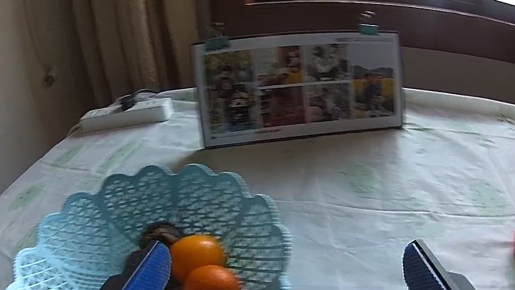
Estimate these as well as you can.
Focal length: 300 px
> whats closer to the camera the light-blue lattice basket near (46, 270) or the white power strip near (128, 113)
the light-blue lattice basket
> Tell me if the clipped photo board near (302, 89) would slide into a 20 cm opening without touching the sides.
yes
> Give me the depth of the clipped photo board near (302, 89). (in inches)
15.6 in
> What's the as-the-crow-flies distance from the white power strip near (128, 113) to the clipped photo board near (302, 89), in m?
0.317 m
